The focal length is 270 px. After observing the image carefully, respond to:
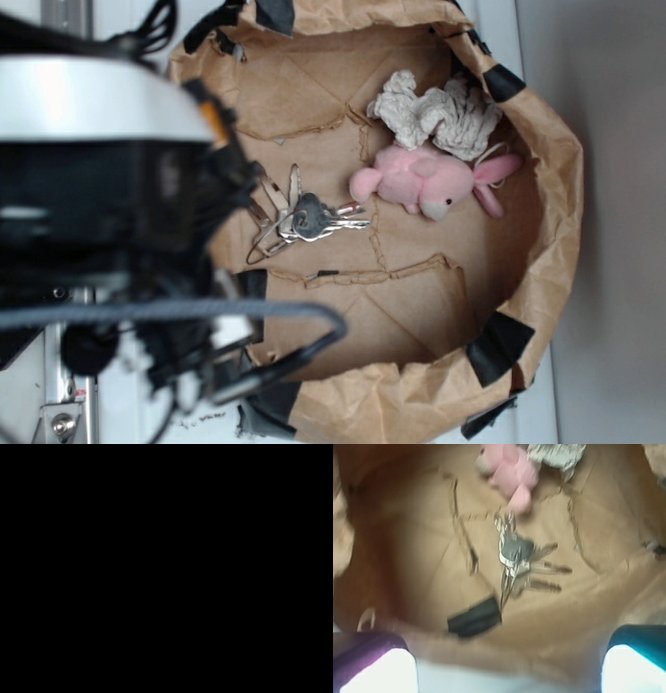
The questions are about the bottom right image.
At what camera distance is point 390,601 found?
0.241 metres

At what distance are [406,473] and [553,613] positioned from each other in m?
0.193

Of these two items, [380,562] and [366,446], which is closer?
[366,446]

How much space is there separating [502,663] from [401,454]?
21.8cm

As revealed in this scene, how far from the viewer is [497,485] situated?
0.787ft

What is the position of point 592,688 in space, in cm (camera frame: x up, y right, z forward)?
(-10.9, 8.4, 23.7)

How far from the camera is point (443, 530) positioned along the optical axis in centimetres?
24.7

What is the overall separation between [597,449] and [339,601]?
249 mm

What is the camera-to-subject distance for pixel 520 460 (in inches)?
8.52

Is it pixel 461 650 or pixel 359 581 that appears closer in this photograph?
pixel 461 650

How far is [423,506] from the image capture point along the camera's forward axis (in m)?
0.249

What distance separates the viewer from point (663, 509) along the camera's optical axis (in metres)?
0.210

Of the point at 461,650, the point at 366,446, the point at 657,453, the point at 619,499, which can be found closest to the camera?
the point at 461,650

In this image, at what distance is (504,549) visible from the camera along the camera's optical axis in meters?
0.245

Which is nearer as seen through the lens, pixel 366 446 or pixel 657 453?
pixel 657 453

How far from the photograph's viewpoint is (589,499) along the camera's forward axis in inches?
9.73

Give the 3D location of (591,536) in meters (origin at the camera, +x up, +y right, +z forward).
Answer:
(0.030, 0.086, 0.245)

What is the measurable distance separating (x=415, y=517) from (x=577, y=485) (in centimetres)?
15.6

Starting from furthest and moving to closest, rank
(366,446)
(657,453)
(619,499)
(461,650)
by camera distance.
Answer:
(619,499) → (366,446) → (657,453) → (461,650)

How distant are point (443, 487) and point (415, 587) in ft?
0.320

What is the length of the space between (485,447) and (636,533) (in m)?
0.158

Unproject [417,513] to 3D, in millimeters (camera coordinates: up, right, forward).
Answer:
(52, -78, 249)

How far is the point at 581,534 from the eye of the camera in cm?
24.6
